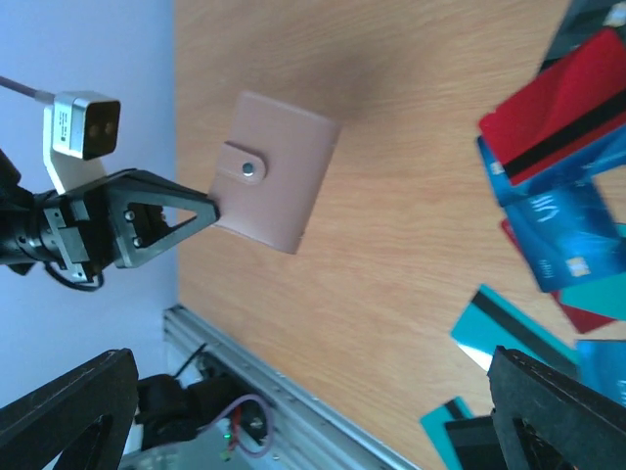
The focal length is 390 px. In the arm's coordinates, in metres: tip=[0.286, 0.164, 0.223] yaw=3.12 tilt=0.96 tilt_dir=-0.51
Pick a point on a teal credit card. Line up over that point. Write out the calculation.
Teal credit card: pixel (490, 323)
Going straight down, the gripper lands at: (592, 276)
Error right in the picture ≈ -0.061 m
Error up in the picture ≈ -0.042 m
Picture right, in the arm's axes = (cos(yaw), sin(yaw)) = (cos(3.12), sin(3.12)) = (-1.000, 0.022)
Picture up, in the arm's axes = (-sin(yaw), cos(yaw)) = (-0.022, -1.000)
Move = error right · picture right + error up · picture up = -0.061 · (-1.000, 0.022) + (-0.042) · (-0.022, -1.000) = (0.062, 0.041) m
New position = tip + move = (0.286, 0.164) + (0.062, 0.041) = (0.348, 0.205) m
Length of the move = √(0.062² + 0.041²) = 0.074 m
Lined up to begin with (within 0.02 m)? 0.074 ≥ 0.02, so no
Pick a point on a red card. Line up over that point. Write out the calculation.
Red card: pixel (572, 105)
Going straight down, the gripper lands at: (592, 276)
Error right in the picture ≈ -0.011 m
Error up in the picture ≈ 0.102 m
Picture right, in the arm's axes = (cos(yaw), sin(yaw)) = (cos(3.12), sin(3.12)) = (-1.000, 0.022)
Picture up, in the arm's axes = (-sin(yaw), cos(yaw)) = (-0.022, -1.000)
Move = error right · picture right + error up · picture up = -0.011 · (-1.000, 0.022) + 0.102 · (-0.022, -1.000) = (0.009, -0.102) m
New position = tip + move = (0.286, 0.164) + (0.009, -0.102) = (0.295, 0.062) m
Length of the move = √(0.009² + (-0.102)²) = 0.102 m
Lined up to begin with (within 0.02 m)? 0.102 ≥ 0.02, so no
